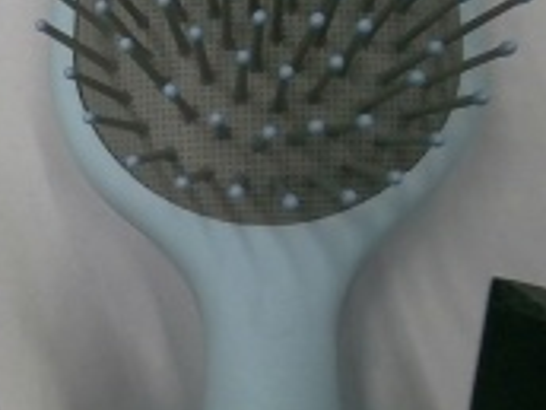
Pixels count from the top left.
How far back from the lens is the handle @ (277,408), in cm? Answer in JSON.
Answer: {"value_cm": 10.0}
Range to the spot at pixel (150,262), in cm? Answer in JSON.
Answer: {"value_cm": 12.4}
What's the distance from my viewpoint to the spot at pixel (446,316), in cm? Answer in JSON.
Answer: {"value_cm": 12.7}
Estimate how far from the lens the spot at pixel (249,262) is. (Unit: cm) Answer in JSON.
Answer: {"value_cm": 10.7}
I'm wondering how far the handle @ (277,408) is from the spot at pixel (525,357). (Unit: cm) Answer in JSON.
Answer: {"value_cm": 3.4}
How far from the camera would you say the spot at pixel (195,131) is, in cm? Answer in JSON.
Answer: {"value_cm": 10.9}
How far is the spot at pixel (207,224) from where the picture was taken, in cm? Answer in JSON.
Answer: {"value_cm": 10.9}
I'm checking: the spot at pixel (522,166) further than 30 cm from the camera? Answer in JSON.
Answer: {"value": false}
